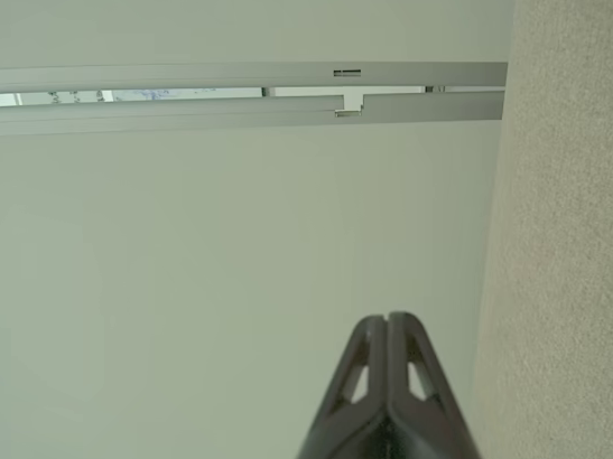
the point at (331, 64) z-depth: 29.0 in.
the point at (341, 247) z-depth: 33.0 in.
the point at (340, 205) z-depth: 31.9 in.
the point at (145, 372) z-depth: 36.9 in.
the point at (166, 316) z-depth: 35.1 in.
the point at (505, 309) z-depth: 15.9 in.
